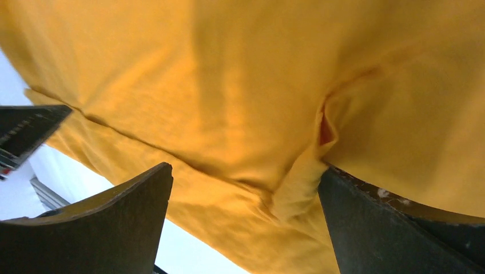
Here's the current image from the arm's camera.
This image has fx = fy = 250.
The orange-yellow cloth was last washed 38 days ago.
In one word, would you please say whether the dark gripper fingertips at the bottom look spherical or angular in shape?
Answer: Angular
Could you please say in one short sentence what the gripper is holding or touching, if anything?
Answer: The gripper seems to be pinching a fold of orange-yellow cloth.
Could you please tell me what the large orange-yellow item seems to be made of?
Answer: Fabric or cloth
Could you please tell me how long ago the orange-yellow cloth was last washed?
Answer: 38 days ago
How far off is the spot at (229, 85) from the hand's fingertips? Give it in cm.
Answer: About 5.8 cm straight-line.
